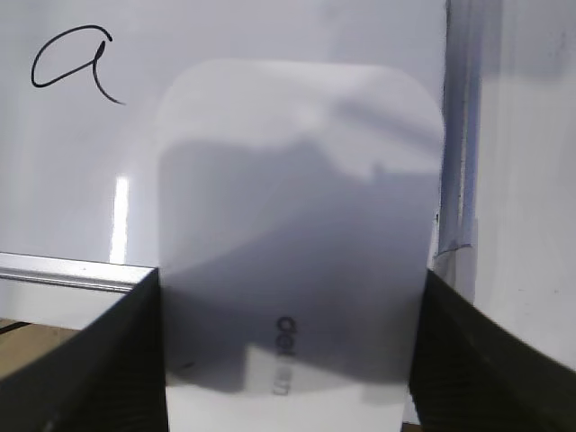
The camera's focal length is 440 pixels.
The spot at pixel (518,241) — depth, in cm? 24.4 centimeters
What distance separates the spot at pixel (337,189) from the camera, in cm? 9.7 centimeters
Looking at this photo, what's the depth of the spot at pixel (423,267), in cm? 10.2 centimeters
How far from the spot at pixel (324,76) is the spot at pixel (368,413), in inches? 3.2 inches
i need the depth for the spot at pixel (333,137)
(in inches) 3.8 inches
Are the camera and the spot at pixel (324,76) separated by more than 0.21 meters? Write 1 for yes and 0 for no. 0
